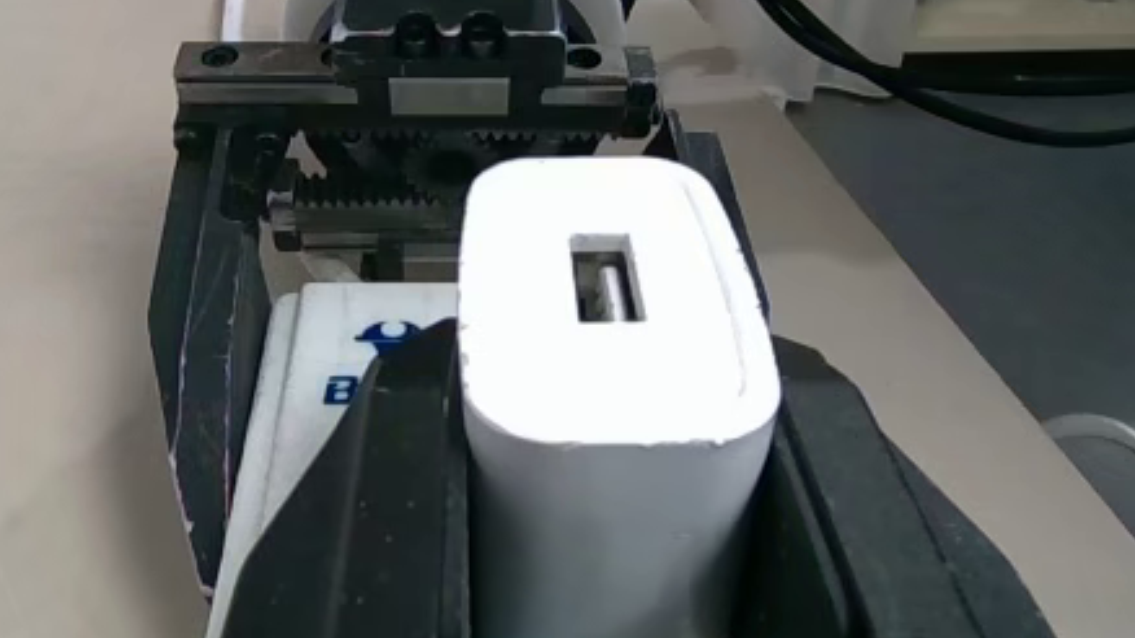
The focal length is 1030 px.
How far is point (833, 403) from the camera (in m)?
0.077
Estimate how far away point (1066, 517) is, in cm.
18.2
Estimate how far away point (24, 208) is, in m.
0.238
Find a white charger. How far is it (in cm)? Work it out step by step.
Position in the image: (607, 455)
Endpoints: (473, 482), (760, 471)
Size in pixels = sqrt((760 - 473)^2 + (482 - 471)^2) = 287 px
Real size ≈ 2.0 cm
Distance = focal length * real size / size in pixels = 1030 * 2.0 / 287 = 7.2 cm
